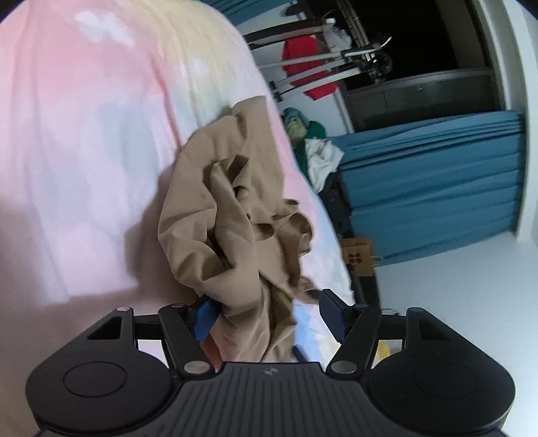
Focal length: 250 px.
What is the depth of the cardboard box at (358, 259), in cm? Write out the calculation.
Physical size: about 33.3 cm
Opposite edges: (355, 237), (361, 276)
Size in pixels = sqrt((361 - 355)^2 + (276 - 237)^2) = 39 px
Depth = focal length * physical size / size in pixels = 250 * 33.3 / 39 = 213.5 cm
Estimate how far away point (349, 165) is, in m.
1.767
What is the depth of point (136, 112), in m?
0.181
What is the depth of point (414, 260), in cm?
219.9
